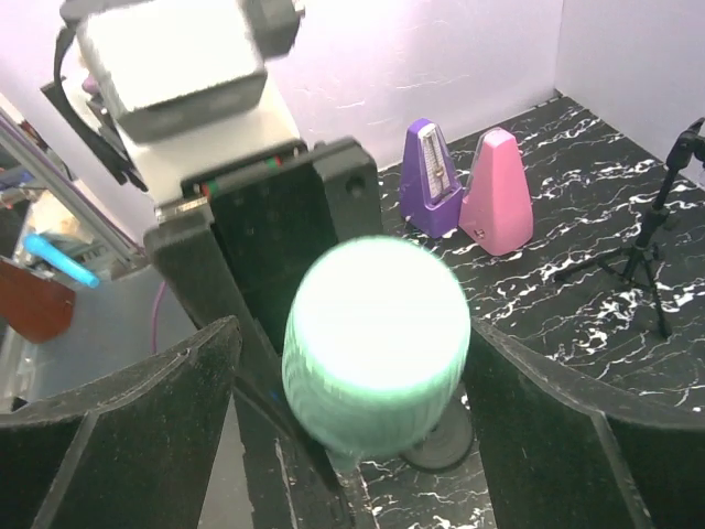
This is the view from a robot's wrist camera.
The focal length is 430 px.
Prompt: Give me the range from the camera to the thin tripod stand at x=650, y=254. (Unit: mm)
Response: 588 millimetres

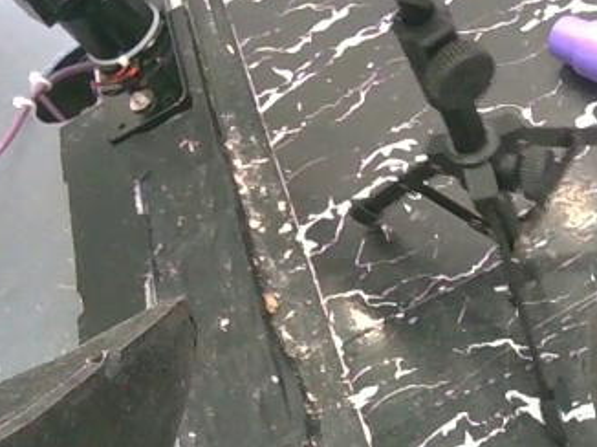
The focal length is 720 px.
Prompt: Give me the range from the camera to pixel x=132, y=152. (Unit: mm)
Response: 541 millimetres

